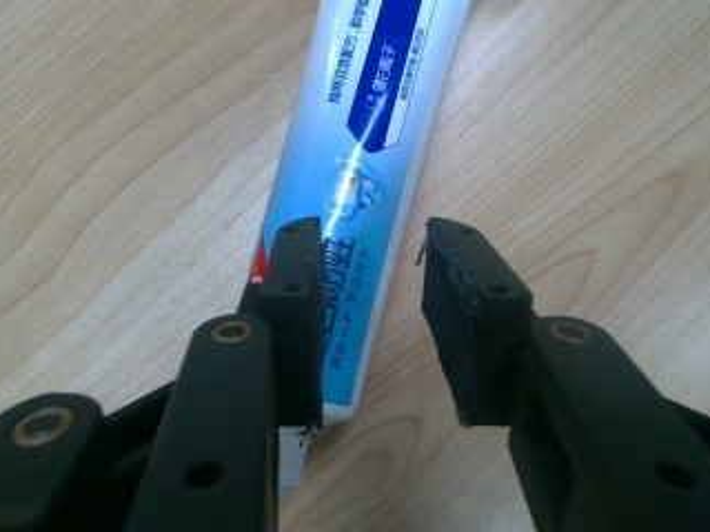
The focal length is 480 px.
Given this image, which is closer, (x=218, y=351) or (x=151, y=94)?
(x=218, y=351)

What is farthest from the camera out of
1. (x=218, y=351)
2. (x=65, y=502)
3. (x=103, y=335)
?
(x=103, y=335)

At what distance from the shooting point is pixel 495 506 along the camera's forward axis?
5.79 inches

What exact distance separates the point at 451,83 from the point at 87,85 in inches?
4.83

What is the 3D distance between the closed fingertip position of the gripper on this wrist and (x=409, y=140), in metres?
0.04

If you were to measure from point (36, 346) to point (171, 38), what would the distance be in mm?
111

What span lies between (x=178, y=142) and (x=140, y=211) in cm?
2.6

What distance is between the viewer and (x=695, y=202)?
0.16 meters

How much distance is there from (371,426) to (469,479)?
0.03m

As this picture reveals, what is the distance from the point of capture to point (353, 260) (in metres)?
0.13

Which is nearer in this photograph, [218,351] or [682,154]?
[218,351]

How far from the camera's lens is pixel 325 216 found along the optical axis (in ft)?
0.42

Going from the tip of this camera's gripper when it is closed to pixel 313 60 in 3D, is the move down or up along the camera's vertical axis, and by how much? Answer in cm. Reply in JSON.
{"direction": "up", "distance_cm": 5.4}

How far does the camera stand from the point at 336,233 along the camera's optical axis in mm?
126

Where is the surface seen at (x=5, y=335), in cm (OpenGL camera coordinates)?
(-11.2, -2.2, -15.1)

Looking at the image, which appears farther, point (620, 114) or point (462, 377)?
point (620, 114)

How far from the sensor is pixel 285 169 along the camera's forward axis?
0.13 meters

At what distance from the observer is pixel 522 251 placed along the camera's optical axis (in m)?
0.16

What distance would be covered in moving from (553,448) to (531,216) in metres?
0.10

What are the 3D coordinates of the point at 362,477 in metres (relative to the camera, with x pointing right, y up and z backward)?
(0.002, -0.065, -0.147)

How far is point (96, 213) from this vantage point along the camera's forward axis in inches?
6.12

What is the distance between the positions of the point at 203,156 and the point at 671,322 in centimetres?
16.0

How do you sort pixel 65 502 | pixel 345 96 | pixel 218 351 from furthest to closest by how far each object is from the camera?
pixel 345 96, pixel 218 351, pixel 65 502

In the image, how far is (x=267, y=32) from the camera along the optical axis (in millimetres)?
163

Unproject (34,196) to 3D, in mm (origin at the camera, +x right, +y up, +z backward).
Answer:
(-106, 23, -156)

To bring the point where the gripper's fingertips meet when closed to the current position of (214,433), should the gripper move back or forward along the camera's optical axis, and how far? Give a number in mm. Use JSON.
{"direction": "back", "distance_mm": 52}

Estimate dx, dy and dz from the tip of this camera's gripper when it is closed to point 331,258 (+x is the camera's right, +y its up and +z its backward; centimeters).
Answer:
(-0.8, -0.3, -1.6)
